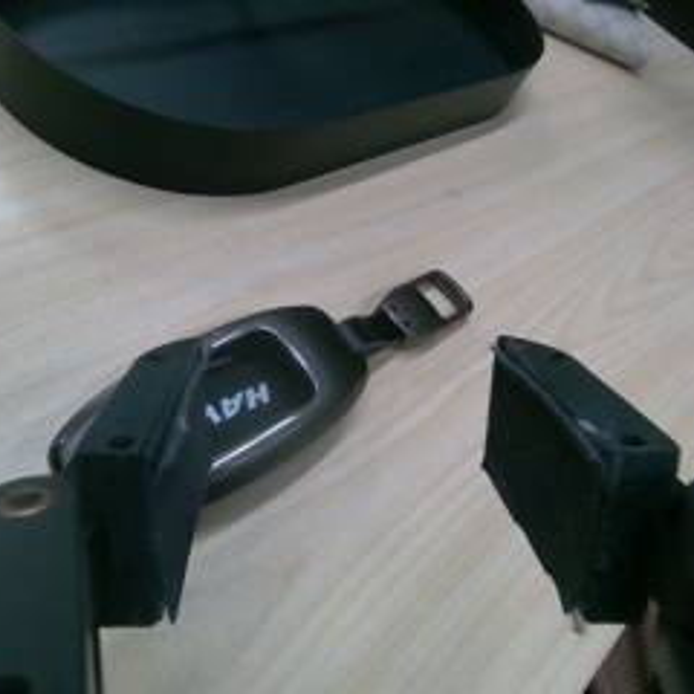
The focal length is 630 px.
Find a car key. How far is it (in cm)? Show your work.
Pixel: (287, 368)
Endpoints: (281, 306), (346, 409)
Size in pixels = sqrt((346 - 281)**2 + (409 - 306)**2) = 122 px
Physical size ~ 3.4 cm
Distance from the camera = focal length * physical size / size in pixels = 630 * 3.4 / 122 = 17.6 cm
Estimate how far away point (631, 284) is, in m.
0.279
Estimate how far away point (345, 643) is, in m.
0.150
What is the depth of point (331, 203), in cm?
24.1
